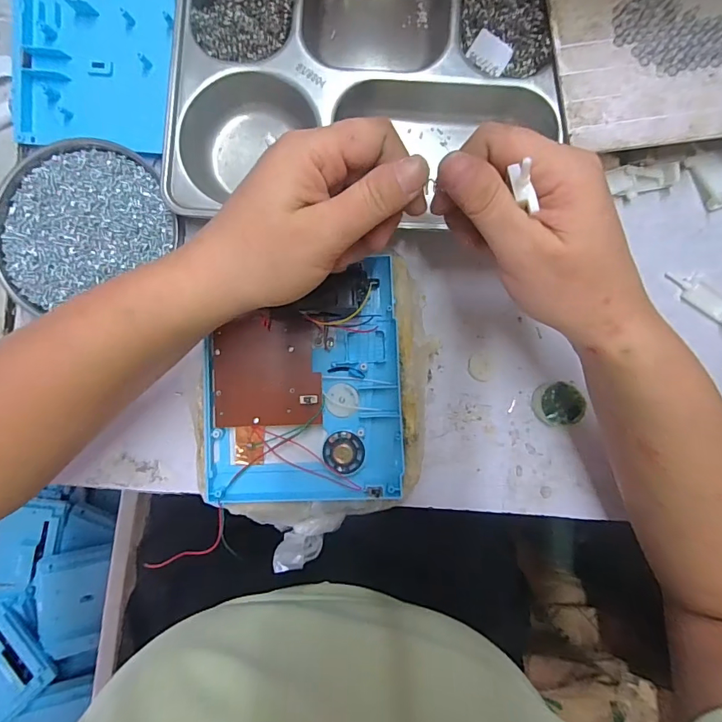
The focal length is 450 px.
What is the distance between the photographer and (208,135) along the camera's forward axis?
0.309 m

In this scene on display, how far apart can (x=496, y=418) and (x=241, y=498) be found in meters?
0.195

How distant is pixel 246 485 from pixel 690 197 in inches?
15.51

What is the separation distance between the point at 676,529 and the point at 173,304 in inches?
11.70

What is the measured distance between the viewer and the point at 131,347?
0.694 ft

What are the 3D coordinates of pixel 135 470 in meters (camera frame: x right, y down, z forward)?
(-0.175, 0.084, 0.350)

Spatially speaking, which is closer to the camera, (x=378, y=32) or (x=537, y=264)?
(x=537, y=264)

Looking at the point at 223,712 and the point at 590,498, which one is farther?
the point at 590,498

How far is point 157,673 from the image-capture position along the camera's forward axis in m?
0.246

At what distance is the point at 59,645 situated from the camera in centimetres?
67.3

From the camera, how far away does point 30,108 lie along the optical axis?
32.1cm

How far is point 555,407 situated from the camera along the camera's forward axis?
33.3 centimetres

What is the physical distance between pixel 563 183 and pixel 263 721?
27.8 cm

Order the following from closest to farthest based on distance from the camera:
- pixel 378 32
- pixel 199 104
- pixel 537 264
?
pixel 537 264
pixel 199 104
pixel 378 32

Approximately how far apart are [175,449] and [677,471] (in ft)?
1.073

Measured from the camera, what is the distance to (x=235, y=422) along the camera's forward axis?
1.007ft

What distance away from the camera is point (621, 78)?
0.960 ft

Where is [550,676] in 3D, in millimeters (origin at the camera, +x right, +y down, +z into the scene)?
(288, 477, 734)

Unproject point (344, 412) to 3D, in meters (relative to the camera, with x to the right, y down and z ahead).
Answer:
(-0.012, 0.035, 0.315)

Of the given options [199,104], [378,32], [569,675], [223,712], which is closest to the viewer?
[223,712]

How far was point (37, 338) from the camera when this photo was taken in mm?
209

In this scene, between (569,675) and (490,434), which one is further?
(569,675)

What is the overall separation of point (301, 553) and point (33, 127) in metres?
0.375
